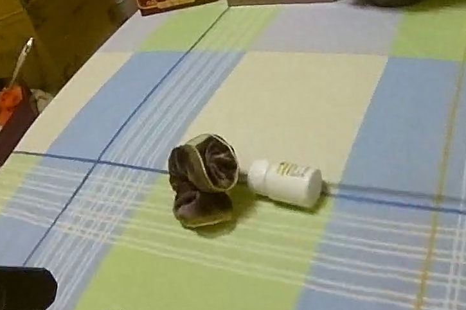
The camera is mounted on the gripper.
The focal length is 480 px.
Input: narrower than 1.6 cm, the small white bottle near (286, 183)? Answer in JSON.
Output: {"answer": false}
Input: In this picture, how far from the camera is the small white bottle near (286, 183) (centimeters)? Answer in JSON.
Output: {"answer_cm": 32.0}
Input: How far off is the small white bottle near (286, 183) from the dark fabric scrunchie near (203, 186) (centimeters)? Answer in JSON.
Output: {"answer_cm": 5.5}
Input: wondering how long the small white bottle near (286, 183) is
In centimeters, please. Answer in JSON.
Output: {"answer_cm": 5.3}
